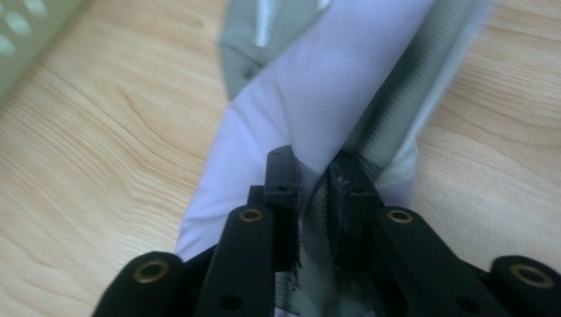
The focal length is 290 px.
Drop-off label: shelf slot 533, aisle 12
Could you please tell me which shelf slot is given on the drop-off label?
Shelf slot 533.
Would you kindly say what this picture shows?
It shows a black two-fingered gripper closed around some pale purple and grey-green fabric above a light wood-grain surface.
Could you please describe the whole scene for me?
A dark gripper with jointed fingers reaches in from the bottom of the view and pinches a soft item that is part pale purple and part grey-green. Beneath it is a light surface with a wood-grain pattern. In the top left corner, the edge of a pale green object with holes can be seen.
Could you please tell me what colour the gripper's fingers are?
The gripper's fingers are black.
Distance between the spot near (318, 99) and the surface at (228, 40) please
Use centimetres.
9.0 centimetres
